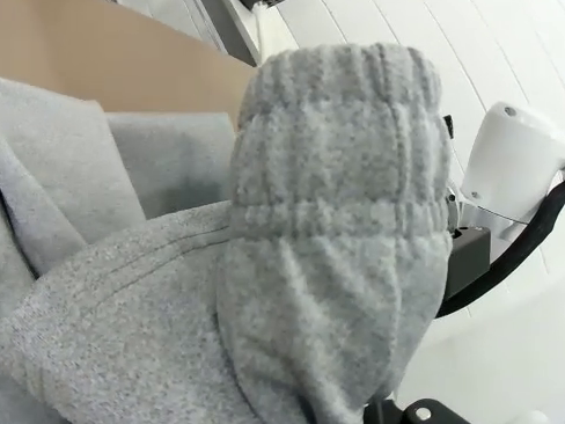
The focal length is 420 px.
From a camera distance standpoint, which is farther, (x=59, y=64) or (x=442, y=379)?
(x=442, y=379)

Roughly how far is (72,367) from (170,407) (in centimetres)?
2.3

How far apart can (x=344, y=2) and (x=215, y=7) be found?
103.2 centimetres

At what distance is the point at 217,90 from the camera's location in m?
0.439

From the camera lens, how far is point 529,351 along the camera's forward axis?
1631 mm

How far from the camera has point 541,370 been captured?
5.319 ft

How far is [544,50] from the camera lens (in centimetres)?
150.2

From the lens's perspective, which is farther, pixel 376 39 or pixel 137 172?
pixel 376 39

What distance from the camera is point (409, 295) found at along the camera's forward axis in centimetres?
8.8

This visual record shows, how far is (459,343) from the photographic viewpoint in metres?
1.723

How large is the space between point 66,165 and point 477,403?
2087 millimetres

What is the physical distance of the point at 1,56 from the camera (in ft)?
0.597

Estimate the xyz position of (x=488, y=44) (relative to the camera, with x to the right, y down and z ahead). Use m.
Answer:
(0.893, -0.711, 1.555)

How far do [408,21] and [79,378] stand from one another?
1.832 m

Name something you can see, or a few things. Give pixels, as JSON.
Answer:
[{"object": "ribbed waistband", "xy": [339, 195]}]

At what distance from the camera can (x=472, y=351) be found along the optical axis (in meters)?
1.708

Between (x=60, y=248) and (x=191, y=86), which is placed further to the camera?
(x=191, y=86)

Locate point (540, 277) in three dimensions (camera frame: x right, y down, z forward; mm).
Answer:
(1138, 284, 1591)
